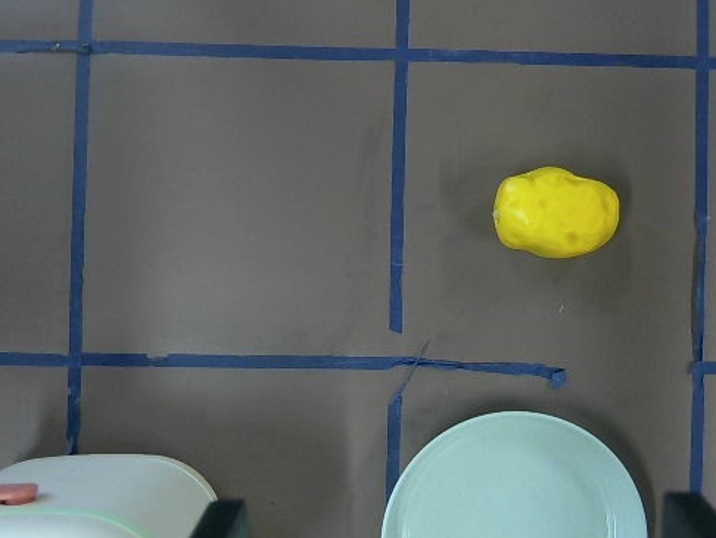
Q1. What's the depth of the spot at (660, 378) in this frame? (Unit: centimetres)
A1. 50.1 centimetres

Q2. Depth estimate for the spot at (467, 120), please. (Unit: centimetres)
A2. 50.4 centimetres

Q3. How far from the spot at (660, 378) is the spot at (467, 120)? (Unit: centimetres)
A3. 24.3 centimetres

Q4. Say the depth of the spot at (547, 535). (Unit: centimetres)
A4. 50.0 centimetres

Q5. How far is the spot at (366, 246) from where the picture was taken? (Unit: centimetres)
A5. 50.8 centimetres

